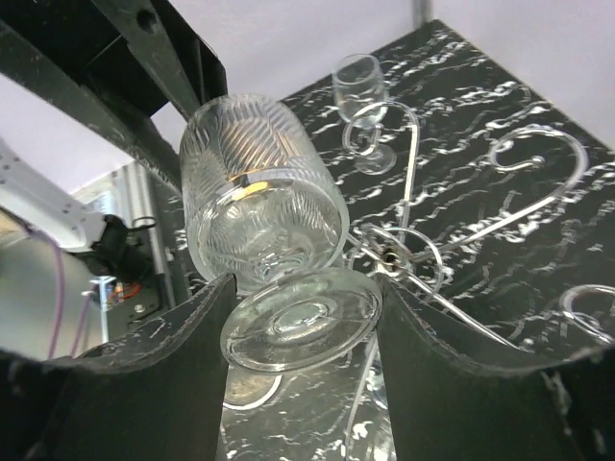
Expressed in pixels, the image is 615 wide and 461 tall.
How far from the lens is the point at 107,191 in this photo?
33.53 inches

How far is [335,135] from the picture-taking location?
743 millimetres

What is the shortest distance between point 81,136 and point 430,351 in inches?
36.01

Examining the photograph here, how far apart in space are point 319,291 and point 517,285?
47.8cm

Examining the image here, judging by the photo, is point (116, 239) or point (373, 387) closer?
point (373, 387)

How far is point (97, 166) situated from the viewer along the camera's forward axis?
86.4cm

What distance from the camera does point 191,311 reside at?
0.102 m

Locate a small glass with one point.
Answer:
[357, 86]

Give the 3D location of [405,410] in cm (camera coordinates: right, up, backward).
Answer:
(2.5, -4.8, -10.1)

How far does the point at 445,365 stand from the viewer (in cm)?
7.1

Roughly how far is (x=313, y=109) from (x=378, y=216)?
1.027ft

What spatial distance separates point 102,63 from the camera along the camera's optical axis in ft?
0.614

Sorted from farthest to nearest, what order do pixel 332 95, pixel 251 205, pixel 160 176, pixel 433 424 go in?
pixel 332 95, pixel 160 176, pixel 251 205, pixel 433 424

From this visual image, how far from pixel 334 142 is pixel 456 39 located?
35.1 centimetres

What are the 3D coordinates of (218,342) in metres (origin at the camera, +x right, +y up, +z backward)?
(-0.028, -0.033, -0.115)

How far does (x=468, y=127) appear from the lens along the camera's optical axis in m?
0.665

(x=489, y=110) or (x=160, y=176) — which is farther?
(x=489, y=110)

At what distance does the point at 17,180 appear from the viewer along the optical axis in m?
0.459
